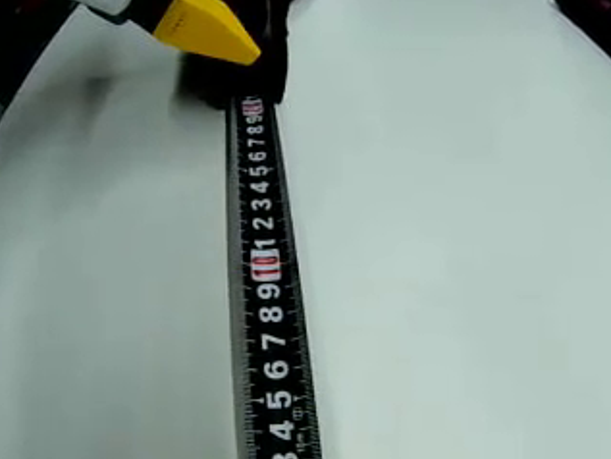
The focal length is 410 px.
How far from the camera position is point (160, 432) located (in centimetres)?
12.5

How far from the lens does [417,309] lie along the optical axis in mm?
151

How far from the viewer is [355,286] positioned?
157 millimetres

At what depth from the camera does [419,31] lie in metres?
0.278

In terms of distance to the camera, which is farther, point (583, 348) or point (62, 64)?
point (62, 64)

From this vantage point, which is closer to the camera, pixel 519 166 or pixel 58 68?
pixel 519 166

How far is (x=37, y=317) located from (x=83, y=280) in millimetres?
28

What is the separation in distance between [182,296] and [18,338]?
82 mm

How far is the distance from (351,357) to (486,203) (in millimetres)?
102

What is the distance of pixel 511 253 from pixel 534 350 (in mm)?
45

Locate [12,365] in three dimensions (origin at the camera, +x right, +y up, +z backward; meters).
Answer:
(-0.130, -0.051, -0.139)

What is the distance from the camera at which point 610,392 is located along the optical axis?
131 millimetres

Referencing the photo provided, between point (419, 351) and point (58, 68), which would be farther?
point (58, 68)

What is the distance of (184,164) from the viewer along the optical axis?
20.0cm

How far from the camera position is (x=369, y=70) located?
0.242 m

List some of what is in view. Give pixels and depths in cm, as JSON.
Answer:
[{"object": "blade", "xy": [265, 328], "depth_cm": 12.8}]

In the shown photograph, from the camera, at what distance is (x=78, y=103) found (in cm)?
24.7

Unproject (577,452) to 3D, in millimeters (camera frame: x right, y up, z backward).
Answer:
(110, -79, -118)
